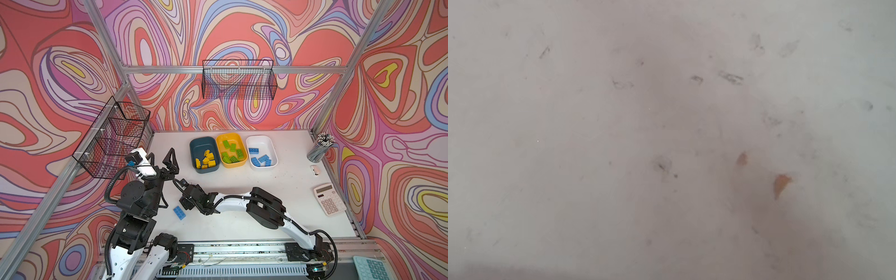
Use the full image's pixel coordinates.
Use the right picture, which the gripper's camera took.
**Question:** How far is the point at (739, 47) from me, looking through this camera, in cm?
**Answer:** 14.1 cm

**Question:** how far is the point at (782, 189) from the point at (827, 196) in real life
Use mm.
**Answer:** 13 mm

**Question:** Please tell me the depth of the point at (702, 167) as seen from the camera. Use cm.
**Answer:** 12.3 cm

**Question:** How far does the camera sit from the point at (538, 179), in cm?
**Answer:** 10.9 cm

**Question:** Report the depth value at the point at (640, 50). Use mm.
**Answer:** 132 mm

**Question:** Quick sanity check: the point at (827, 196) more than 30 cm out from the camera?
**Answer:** no

